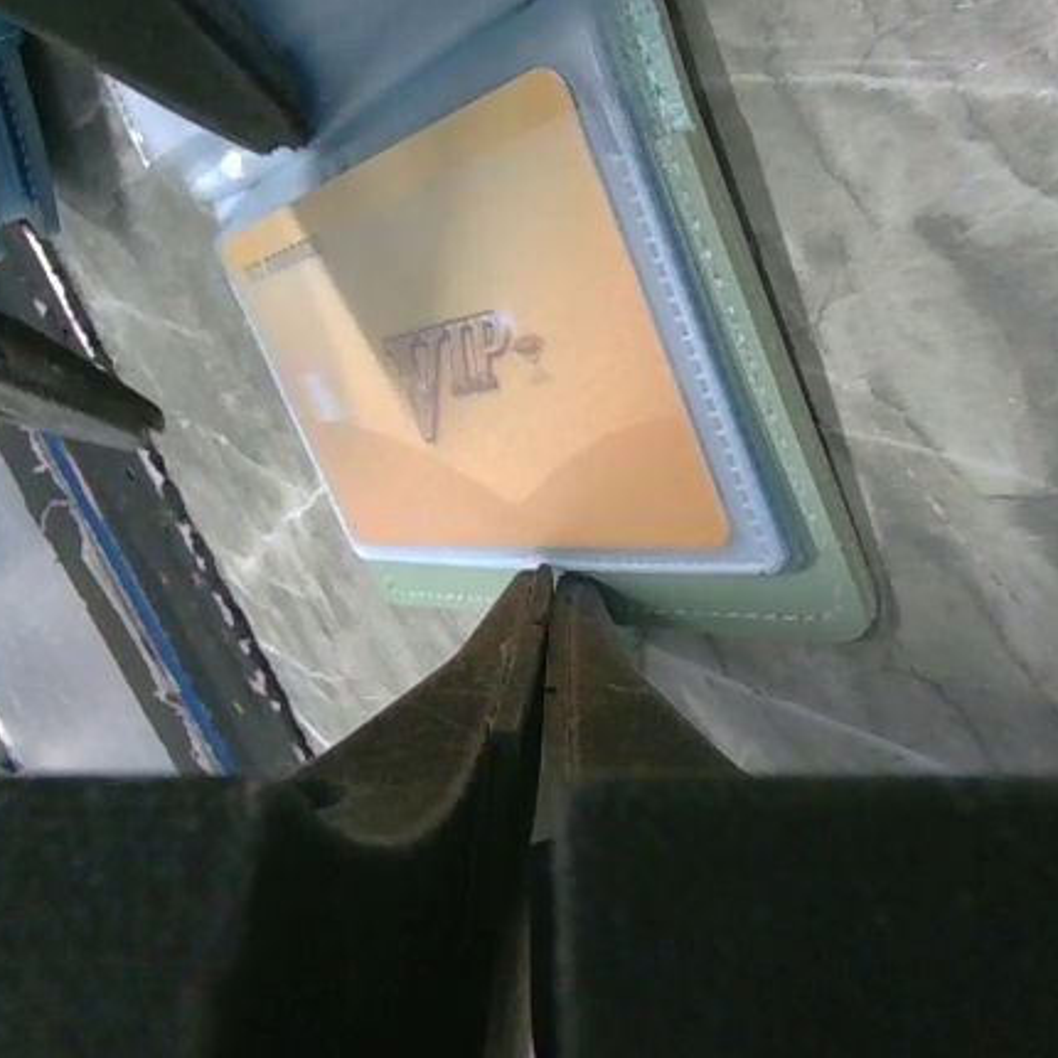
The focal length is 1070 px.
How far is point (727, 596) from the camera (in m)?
0.129
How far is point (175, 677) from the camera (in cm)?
32.0
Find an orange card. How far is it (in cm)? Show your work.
Location: (434, 281)
Endpoints: (388, 151), (537, 547)
Span in pixels = sqrt((537 - 388)^2 + (547 - 151)^2) = 423 px
Physical span: about 5.5 cm
Depth = focal length * physical span / span in pixels = 1070 * 5.5 / 423 = 13.9 cm
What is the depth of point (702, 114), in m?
0.106
